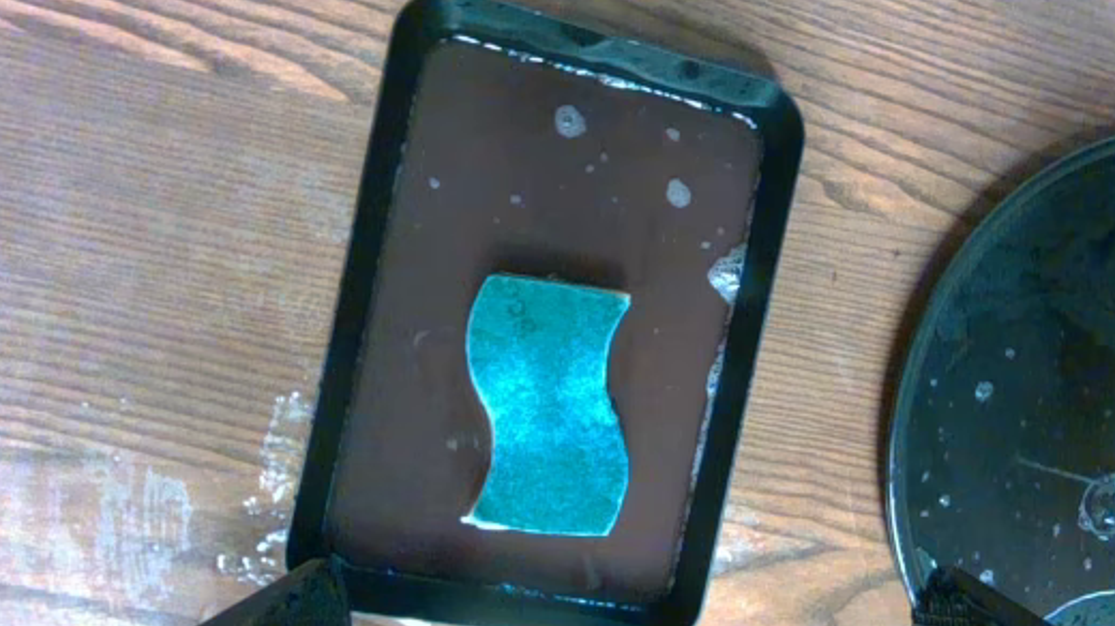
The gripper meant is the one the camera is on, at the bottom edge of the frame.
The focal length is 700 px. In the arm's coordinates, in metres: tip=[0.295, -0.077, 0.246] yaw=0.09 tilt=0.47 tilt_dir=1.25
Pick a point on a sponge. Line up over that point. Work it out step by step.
Sponge: pixel (554, 408)
Going straight down, the gripper lands at: (528, 408)
Offset right in the image ~ 0.013 m
Offset up in the image ~ 0.000 m
Image right, in the arm's axes = (cos(yaw), sin(yaw)) = (cos(0.09), sin(0.09)) = (0.996, 0.090)
Image up, in the arm's axes = (-sin(yaw), cos(yaw)) = (-0.090, 0.996)
Move = offset right * image right + offset up * image up = 0.013 * (0.996, 0.090) + 0.000 * (-0.090, 0.996) = (0.013, 0.001) m
Goal = tip + move = (0.295, -0.077) + (0.013, 0.001) = (0.308, -0.076) m
Distance to move = sqrt(0.013**2 + 0.001**2) = 0.013 m
Lined up already (within 0.02 m)? 0.013 < 0.02, so yes
